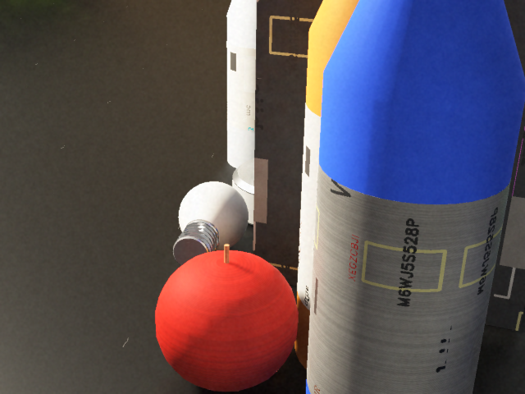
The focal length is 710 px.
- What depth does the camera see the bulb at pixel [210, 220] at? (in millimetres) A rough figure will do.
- Approximately 486 mm.
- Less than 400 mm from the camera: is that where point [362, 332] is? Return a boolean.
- True
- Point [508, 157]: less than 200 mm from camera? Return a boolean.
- False
